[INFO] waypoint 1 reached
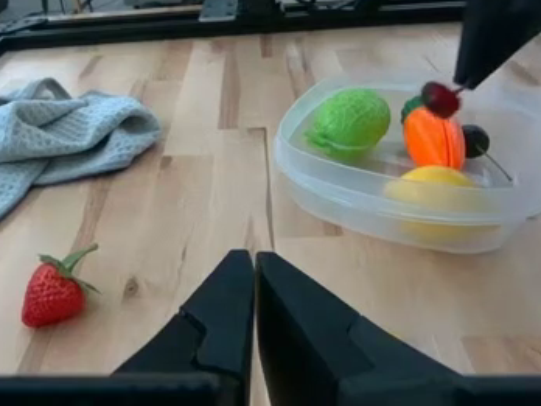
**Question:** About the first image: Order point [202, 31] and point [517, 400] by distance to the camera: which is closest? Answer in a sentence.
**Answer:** I'd say point [517, 400].

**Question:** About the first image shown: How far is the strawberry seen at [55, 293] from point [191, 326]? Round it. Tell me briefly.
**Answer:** About 9 in apart.

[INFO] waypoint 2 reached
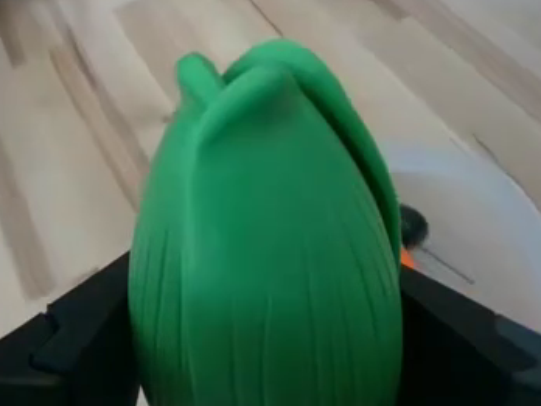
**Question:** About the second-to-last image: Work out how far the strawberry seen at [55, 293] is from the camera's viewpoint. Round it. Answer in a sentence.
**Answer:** That's 10 in.

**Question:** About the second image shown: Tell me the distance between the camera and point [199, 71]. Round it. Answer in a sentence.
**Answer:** I'd estimate 3 in.

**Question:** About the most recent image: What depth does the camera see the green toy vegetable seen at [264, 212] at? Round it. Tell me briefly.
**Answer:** Roughly 3 in.

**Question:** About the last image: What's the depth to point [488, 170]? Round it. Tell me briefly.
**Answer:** 13 in.

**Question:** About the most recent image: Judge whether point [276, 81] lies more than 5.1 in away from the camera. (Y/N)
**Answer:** N

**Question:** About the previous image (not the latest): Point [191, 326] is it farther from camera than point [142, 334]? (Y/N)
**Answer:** N

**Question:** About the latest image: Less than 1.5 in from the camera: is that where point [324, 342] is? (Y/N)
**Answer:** N

